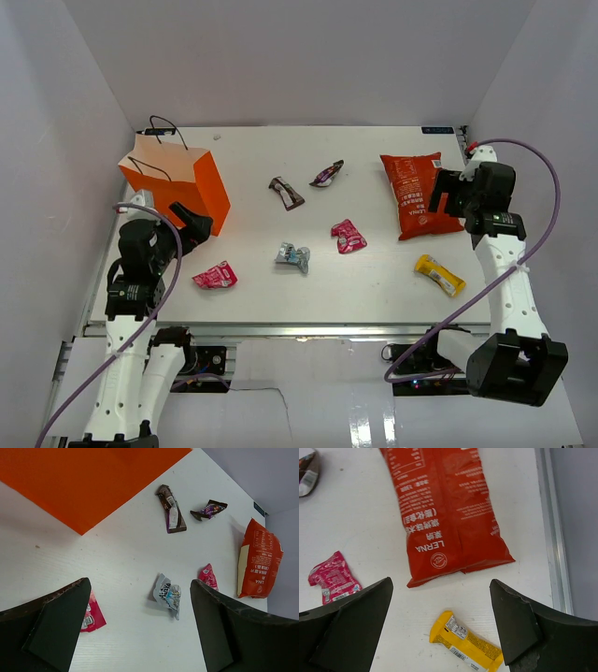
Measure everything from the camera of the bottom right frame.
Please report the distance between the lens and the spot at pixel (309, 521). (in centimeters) 36.5 cm.
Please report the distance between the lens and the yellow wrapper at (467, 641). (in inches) 11.9 in.
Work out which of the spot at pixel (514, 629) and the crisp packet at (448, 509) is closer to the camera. The spot at pixel (514, 629).
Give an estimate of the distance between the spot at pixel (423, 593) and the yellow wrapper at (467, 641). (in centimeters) 11.4 cm.
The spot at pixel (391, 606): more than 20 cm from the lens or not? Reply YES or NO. YES.
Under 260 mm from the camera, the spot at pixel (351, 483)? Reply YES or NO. NO.
